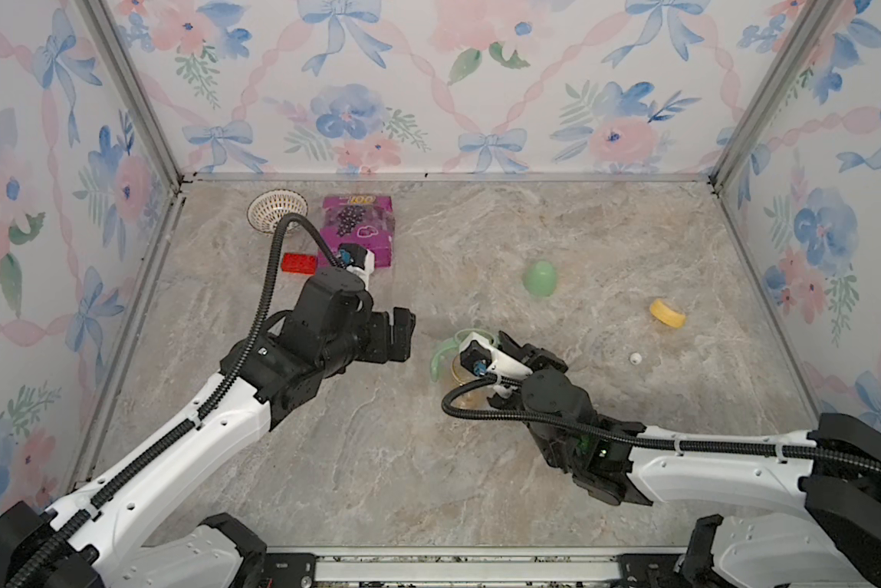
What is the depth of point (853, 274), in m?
0.904
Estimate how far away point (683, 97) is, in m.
1.121
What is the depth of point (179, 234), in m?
1.150
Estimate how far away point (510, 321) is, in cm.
102.3
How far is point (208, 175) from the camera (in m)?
1.264
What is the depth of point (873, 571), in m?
0.451
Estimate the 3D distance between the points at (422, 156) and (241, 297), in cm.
47.6
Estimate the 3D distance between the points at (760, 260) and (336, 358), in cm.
94.8
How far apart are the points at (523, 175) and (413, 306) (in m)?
0.430
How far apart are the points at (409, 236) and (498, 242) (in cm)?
17.8
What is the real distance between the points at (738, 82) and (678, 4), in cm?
22.9
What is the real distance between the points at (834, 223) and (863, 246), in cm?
6.4
